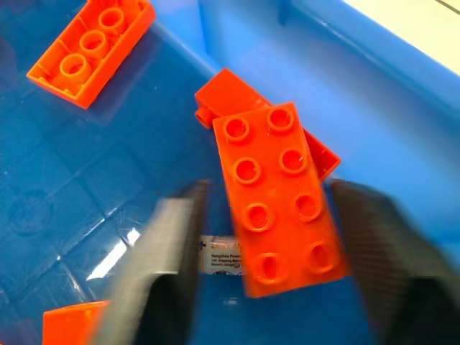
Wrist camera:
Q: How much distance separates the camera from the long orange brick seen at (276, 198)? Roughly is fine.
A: about 9 centimeters
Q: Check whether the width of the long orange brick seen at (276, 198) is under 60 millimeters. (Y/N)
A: Y
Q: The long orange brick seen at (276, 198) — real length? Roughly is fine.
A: about 6 centimeters
